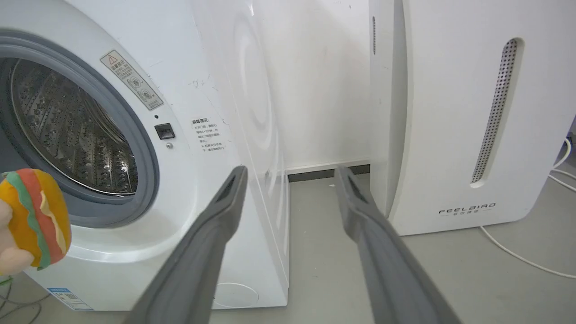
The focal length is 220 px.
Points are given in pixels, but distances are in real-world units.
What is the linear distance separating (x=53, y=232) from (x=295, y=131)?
0.697m

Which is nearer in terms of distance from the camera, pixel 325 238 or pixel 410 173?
pixel 410 173

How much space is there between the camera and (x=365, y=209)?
8.8 centimetres

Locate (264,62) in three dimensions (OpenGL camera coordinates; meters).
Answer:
(-0.074, 0.315, -0.705)

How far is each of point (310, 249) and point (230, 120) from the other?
20.09 inches

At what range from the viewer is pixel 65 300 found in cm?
54.8

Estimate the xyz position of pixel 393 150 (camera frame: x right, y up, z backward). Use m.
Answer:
(0.250, 0.024, -0.521)

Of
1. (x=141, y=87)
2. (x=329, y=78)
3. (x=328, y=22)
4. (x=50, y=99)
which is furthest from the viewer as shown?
(x=329, y=78)

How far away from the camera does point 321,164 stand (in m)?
0.916

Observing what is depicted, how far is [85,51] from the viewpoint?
0.259 metres

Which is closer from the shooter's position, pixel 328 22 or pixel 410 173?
pixel 410 173

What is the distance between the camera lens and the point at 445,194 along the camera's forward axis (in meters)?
0.529

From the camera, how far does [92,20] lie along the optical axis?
0.238 metres

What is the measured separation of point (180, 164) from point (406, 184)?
481mm

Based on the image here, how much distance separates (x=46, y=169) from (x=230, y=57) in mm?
469

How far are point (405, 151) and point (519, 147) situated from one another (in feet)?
0.789

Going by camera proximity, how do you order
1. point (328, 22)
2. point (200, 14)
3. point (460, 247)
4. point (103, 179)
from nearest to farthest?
point (200, 14)
point (103, 179)
point (460, 247)
point (328, 22)

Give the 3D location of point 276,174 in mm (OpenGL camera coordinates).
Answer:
(-32, -39, -610)

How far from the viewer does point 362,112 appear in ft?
2.595

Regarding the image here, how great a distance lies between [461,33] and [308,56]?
1.444 feet

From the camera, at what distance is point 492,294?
46.8cm

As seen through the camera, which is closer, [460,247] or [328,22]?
[460,247]

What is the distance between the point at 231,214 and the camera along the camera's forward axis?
0.084 metres
